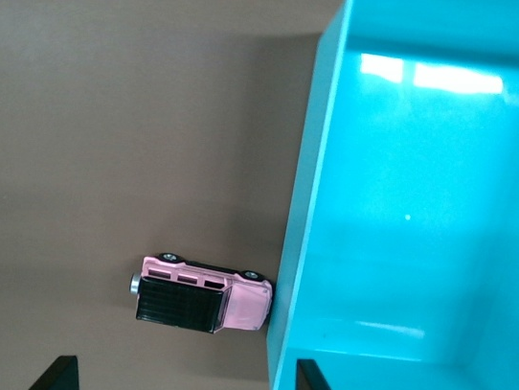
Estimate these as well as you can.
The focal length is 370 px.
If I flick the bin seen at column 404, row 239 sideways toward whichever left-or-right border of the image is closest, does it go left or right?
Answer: Right
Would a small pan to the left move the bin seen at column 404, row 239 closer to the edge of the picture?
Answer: Yes
